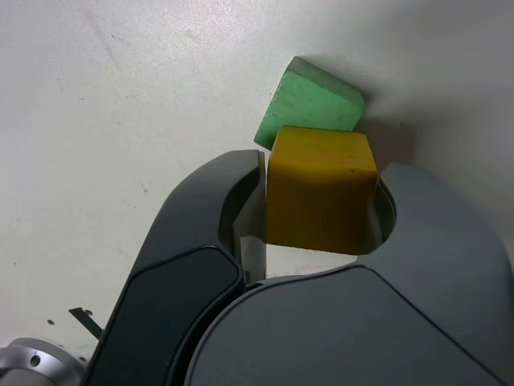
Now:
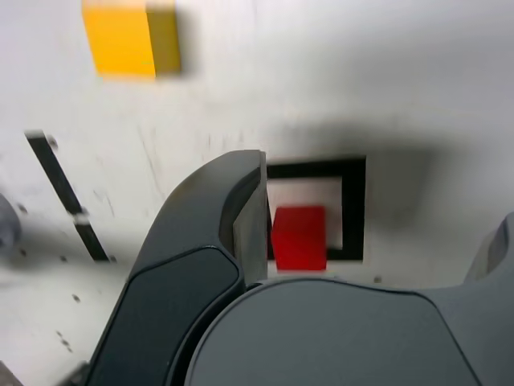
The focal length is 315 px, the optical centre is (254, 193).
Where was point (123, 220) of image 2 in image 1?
hidden
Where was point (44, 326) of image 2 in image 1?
out of view
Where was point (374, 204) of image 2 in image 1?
hidden
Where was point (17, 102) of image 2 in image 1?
[57, 293]
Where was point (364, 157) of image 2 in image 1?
hidden
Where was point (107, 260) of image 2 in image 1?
out of view
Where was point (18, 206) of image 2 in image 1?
[79, 357]
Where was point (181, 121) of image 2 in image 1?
hidden
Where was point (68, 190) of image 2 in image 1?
hidden
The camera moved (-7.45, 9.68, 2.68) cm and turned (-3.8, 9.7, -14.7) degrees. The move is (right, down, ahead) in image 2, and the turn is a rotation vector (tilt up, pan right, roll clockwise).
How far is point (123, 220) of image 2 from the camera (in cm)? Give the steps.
Match in image 1: hidden, so can't triangulate
Estimated depth ≈ 30.9 cm
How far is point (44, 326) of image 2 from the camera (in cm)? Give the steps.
Match in image 1: out of view, so can't triangulate
Estimated depth ≈ 43.2 cm
